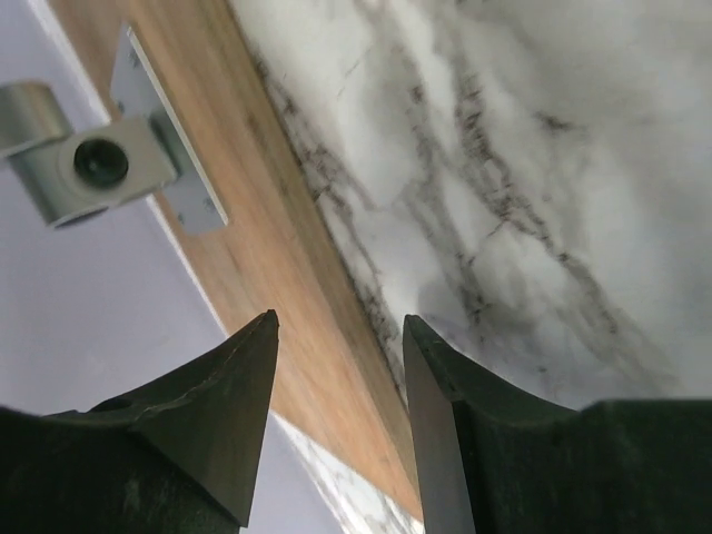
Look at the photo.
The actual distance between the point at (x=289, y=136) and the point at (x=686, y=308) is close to 13.4 cm.
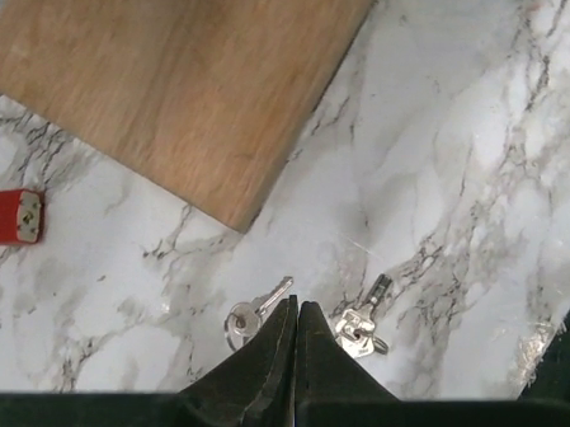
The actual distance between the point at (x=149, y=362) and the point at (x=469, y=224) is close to 20.0 cm.
